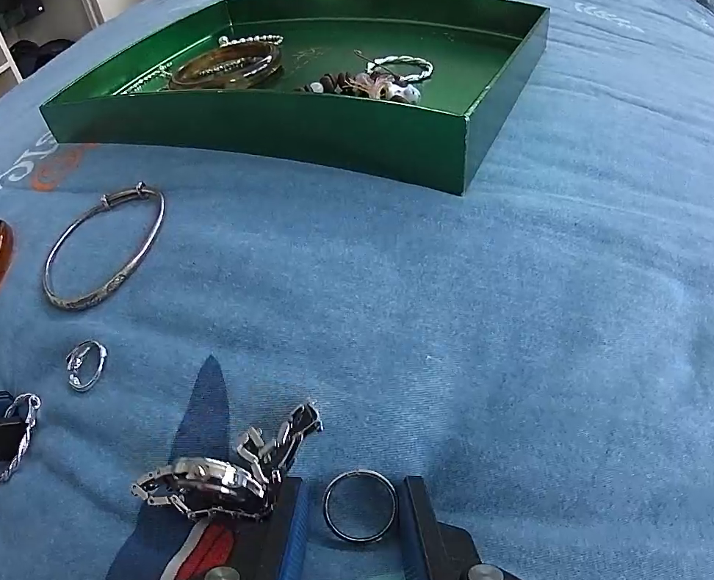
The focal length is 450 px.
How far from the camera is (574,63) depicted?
27.0 centimetres

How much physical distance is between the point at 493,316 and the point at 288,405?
65 millimetres

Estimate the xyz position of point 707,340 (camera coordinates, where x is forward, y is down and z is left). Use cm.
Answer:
(11.8, 1.1, -11.7)

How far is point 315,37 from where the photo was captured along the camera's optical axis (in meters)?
0.318

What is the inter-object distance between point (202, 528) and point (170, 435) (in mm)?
30

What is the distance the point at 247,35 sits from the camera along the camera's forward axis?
35.9 centimetres

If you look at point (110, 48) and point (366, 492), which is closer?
point (366, 492)

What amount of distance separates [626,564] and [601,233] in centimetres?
11.4

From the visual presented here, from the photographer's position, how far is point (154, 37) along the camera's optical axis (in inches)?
12.70

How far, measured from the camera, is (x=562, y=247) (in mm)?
147

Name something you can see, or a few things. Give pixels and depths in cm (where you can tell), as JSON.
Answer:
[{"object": "watch", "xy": [225, 476], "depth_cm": 10.1}, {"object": "plain ring", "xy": [361, 506]}, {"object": "green tray", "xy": [269, 127], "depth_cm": 18.7}, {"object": "bed", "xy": [600, 314], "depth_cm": 12.8}]

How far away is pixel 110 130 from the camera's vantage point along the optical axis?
23.9cm

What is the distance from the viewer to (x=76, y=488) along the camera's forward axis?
0.109m

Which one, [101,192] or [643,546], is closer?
[643,546]

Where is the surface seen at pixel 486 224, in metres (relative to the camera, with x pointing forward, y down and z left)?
(0.157, -0.024, -0.046)

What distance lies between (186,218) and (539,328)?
14.1 cm

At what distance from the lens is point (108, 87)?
30.0cm

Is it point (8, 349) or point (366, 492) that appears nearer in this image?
point (366, 492)
